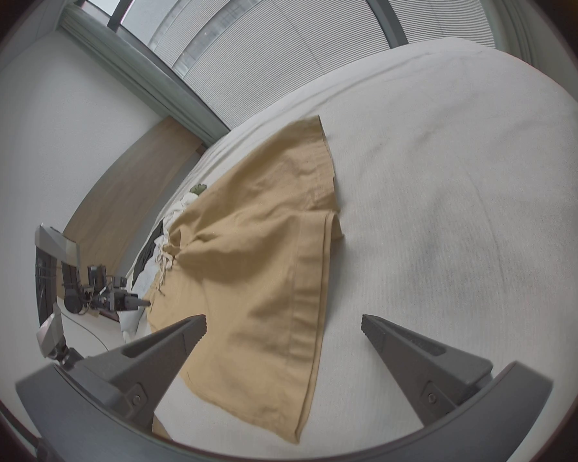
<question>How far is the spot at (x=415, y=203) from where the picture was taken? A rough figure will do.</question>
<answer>approx. 12 cm</answer>
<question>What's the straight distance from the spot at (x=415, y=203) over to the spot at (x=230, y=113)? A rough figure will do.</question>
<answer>approx. 148 cm</answer>
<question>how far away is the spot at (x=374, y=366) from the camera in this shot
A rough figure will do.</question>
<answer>approx. 8 cm</answer>
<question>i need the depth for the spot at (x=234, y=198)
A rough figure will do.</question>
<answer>approx. 28 cm</answer>
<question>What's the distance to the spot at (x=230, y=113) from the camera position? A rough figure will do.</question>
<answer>approx. 113 cm</answer>
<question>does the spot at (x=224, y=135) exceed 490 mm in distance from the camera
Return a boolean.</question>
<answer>true</answer>
